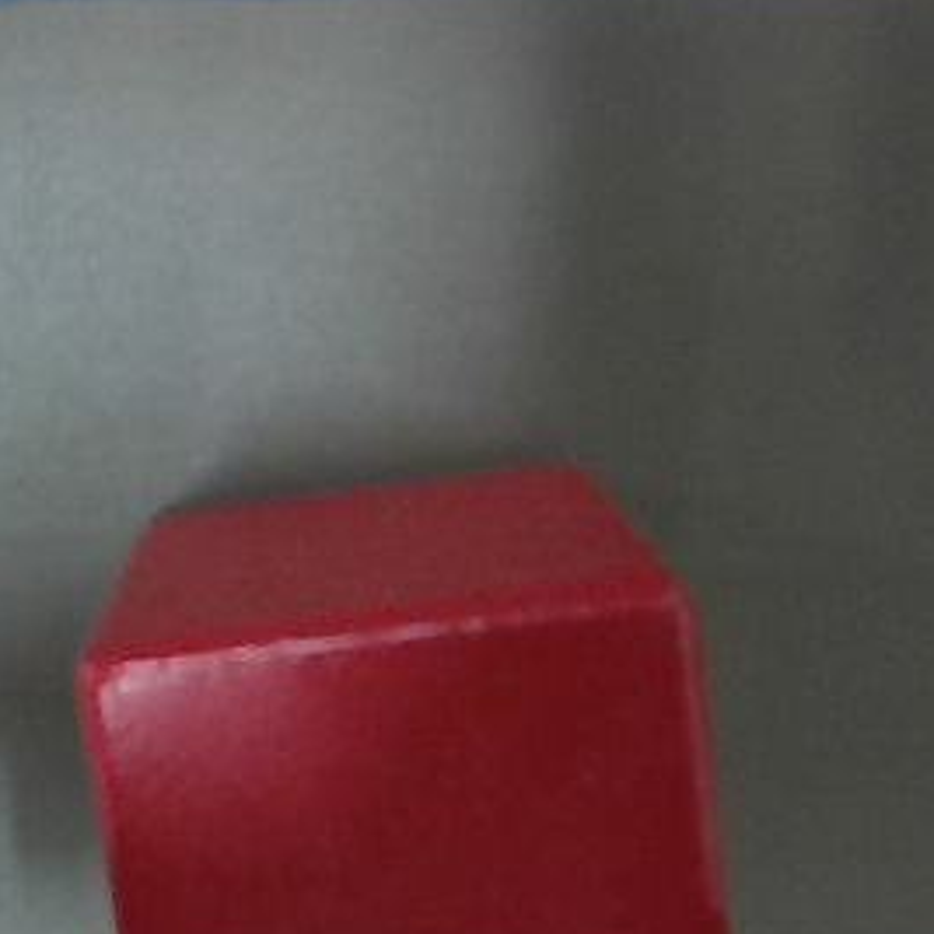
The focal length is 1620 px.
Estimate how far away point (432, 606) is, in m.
0.128
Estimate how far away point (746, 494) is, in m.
0.175
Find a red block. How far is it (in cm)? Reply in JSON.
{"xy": [400, 729], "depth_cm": 12.6}
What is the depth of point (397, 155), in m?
0.171
